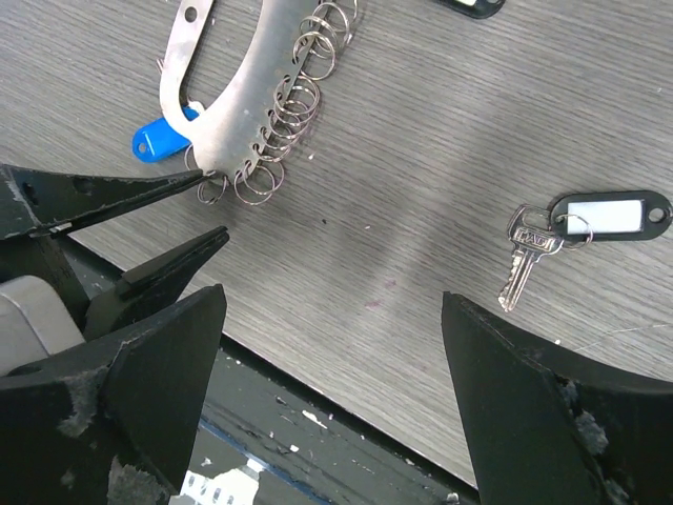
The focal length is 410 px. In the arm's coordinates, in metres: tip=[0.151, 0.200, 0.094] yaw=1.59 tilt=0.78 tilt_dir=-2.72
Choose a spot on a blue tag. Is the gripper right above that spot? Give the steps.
Blue tag: pixel (155, 142)
Where the gripper would land: (385, 262)
Offset right in the image ≈ -0.138 m
Offset up in the image ≈ 0.066 m
Image right, in the arm's axes = (cos(yaw), sin(yaw)) = (cos(1.59), sin(1.59)) = (-0.019, 1.000)
Image up, in the arm's axes = (-sin(yaw), cos(yaw)) = (-1.000, -0.019)
Move = offset right · image right + offset up · image up = -0.138 · (-0.019, 1.000) + 0.066 · (-1.000, -0.019) = (-0.063, -0.139) m
Target = tip + move = (0.151, 0.200) + (-0.063, -0.139) = (0.088, 0.061) m
Length of the move = √((-0.063)² + (-0.139)²) = 0.153 m
Lined up (within 0.02 m)? 0.153 ≥ 0.02, so no
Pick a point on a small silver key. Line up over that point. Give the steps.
Small silver key: pixel (533, 241)
Where the gripper would land: (385, 262)
Offset right in the image ≈ 0.071 m
Offset up in the image ≈ 0.016 m
Image right, in the arm's axes = (cos(yaw), sin(yaw)) = (cos(1.59), sin(1.59)) = (-0.019, 1.000)
Image up, in the arm's axes = (-sin(yaw), cos(yaw)) = (-1.000, -0.019)
Move = offset right · image right + offset up · image up = 0.071 · (-0.019, 1.000) + 0.016 · (-1.000, -0.019) = (-0.017, 0.071) m
Target = tip + move = (0.151, 0.200) + (-0.017, 0.071) = (0.134, 0.271) m
Length of the move = √((-0.017)² + 0.071²) = 0.073 m
Lined up to begin with (within 0.02 m)? 0.073 ≥ 0.02, so no
